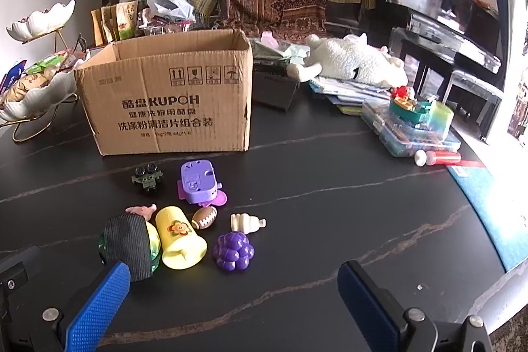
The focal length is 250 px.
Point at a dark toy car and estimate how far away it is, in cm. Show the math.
Location: (147, 177)
Edge pixels: (140, 185), (156, 165)
Size in pixels = √((156 - 140)² + (185 - 165)²) = 26 px
Real size ≈ 3.2 cm
Depth = focal length × real size / size in pixels = 250 × 3.2 / 26 = 30.8 cm
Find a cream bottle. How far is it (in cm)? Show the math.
Location: (247, 224)
Edge pixels: (230, 220), (261, 227)
Size in pixels = √((261 - 230)² + (227 - 220)²) = 32 px
Real size ≈ 3.4 cm
Depth = focal length × real size / size in pixels = 250 × 3.4 / 32 = 26.6 cm
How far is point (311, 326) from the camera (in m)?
0.189
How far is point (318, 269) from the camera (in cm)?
23.0
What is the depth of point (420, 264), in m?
0.220
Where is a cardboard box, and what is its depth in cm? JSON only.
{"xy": [168, 101], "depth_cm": 29.7}
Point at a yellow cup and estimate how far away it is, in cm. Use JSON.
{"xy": [180, 243], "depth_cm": 21.0}
